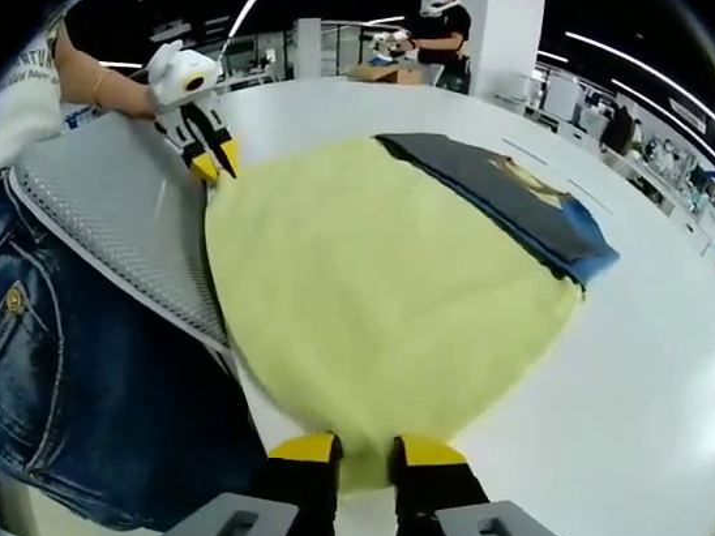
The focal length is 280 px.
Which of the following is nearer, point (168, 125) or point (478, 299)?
point (478, 299)

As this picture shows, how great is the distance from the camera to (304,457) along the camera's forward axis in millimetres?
77

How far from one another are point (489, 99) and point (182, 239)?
121.08 inches

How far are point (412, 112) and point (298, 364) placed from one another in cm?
63.4

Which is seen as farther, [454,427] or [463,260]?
[463,260]

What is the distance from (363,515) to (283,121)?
592 millimetres

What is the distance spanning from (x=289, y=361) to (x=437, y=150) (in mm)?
339

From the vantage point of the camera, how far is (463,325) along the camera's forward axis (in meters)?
0.147

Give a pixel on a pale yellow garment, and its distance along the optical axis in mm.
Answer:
(379, 294), 165 mm

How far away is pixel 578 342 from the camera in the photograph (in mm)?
140

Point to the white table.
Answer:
(646, 385)

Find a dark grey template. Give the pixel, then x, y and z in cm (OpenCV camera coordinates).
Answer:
(516, 196), at (18.0, -8.9, 27.5)

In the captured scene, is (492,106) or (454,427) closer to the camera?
(454,427)

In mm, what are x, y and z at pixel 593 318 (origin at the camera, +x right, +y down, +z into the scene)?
(182, 32, 154)

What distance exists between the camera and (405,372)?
0.418 ft

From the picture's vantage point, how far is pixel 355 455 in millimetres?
96

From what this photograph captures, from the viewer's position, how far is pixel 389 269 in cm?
18.2

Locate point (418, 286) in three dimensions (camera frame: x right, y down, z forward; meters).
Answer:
(0.038, 0.011, 0.171)

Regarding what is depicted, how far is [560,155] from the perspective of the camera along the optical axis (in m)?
0.507

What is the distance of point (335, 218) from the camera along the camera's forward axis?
0.224 meters
